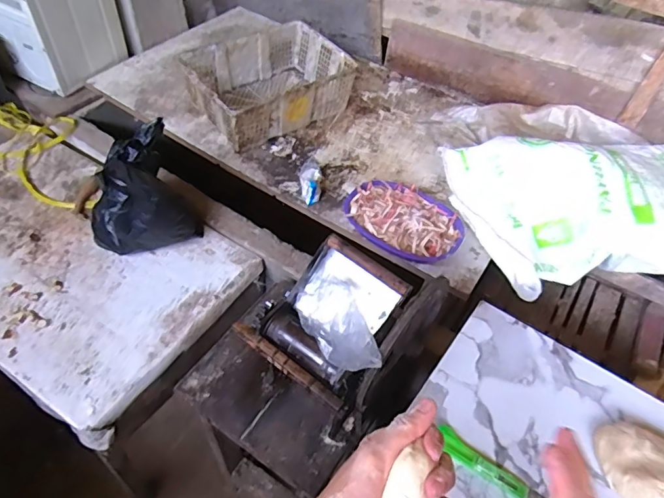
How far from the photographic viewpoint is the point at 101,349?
1.025 meters

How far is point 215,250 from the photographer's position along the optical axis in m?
1.221

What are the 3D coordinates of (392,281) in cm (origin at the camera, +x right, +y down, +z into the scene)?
(9.9, 5.3, 78.6)

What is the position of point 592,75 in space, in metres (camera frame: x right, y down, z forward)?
(0.822, -0.548, 1.514)

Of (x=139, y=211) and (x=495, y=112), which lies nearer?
(x=139, y=211)

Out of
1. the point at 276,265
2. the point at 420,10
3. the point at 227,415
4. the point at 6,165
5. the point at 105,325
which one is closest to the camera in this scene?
the point at 227,415

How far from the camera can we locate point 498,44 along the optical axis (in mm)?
1592

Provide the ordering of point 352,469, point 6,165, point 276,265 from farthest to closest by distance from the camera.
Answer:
point 6,165
point 276,265
point 352,469

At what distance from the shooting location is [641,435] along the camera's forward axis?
71.0cm

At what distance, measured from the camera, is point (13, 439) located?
1.457m

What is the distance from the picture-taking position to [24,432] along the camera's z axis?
4.820 feet

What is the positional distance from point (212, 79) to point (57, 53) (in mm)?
461

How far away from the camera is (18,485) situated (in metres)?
1.449

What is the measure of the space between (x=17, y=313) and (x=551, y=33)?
164.2 centimetres

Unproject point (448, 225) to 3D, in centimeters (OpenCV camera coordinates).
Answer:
(29.1, -5.8, 119.7)

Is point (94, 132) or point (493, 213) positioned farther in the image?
point (94, 132)

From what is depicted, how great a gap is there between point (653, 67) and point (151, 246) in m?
1.492

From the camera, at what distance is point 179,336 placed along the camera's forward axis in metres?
1.063

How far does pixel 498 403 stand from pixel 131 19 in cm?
164.4

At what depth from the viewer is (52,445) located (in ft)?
4.845

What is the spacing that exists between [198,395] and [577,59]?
4.824ft

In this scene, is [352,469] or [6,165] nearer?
[352,469]

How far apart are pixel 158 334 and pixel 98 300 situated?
0.175 m
